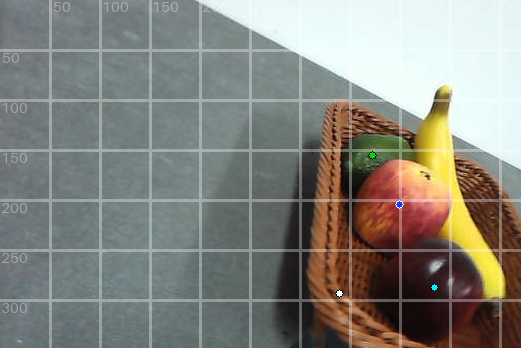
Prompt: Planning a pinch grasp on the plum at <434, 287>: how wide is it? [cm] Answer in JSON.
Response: {"estimate_cm": 6.3}

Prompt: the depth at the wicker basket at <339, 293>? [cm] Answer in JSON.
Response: {"estimate_cm": 22.9}

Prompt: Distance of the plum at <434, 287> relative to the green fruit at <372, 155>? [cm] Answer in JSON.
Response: {"estimate_cm": 14.6}

